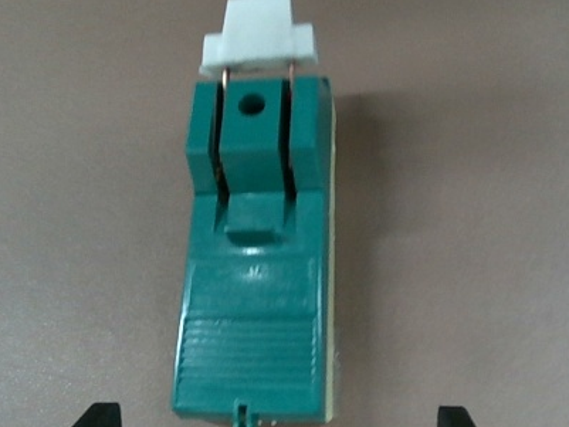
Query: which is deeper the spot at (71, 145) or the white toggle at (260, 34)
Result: the spot at (71, 145)
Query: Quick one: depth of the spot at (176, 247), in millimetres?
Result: roughly 211 millimetres
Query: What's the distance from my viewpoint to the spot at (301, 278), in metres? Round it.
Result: roughly 0.17 metres
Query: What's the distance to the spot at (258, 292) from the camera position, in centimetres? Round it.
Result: roughly 17 centimetres
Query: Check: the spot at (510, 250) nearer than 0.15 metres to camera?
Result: nope
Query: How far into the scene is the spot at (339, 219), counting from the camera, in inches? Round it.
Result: roughly 8 inches
